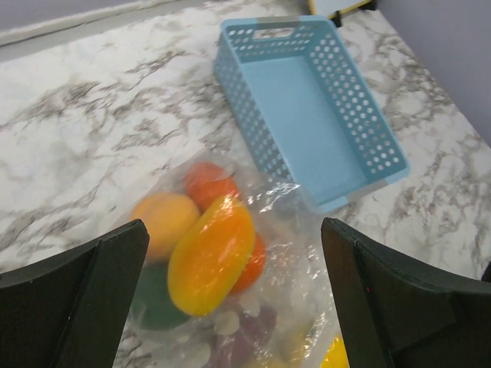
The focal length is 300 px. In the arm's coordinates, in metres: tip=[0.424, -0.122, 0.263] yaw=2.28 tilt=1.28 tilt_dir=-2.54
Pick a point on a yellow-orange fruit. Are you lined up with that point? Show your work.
Yellow-orange fruit: pixel (210, 253)
Spot straight below the gripper: (186, 263)
Offset right in the picture ≈ 0.020 m
Offset up in the picture ≈ 0.009 m
Picture right, in the arm's axes = (cos(yaw), sin(yaw)) = (cos(2.28), sin(2.28)) = (-0.651, 0.759)
Picture up, in the arm's axes = (-sin(yaw), cos(yaw)) = (-0.759, -0.651)
Move = offset right × picture right + offset up × picture up = 0.020 × (-0.651, 0.759) + 0.009 × (-0.759, -0.651) = (-0.020, 0.009) m
New position = tip + move = (0.424, -0.122) + (-0.020, 0.009) = (0.404, -0.113) m
Length of the move = √((-0.020)² + 0.009²) = 0.022 m
Lined up (within 0.02 m)? 0.022 ≥ 0.02, so no
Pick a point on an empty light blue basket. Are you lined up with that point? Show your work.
Empty light blue basket: pixel (306, 100)
Spot straight below the gripper: (186, 263)
Offset right in the picture ≈ 0.205 m
Offset up in the picture ≈ 0.306 m
Picture right, in the arm's axes = (cos(yaw), sin(yaw)) = (cos(2.28), sin(2.28)) = (-0.651, 0.759)
Picture up, in the arm's axes = (-sin(yaw), cos(yaw)) = (-0.759, -0.651)
Move = offset right × picture right + offset up × picture up = 0.205 × (-0.651, 0.759) + 0.306 × (-0.759, -0.651) = (-0.366, -0.044) m
New position = tip + move = (0.424, -0.122) + (-0.366, -0.044) = (0.058, -0.166) m
Length of the move = √((-0.366)² + (-0.044)²) = 0.369 m
Lined up (within 0.02 m)? 0.369 ≥ 0.02, so no
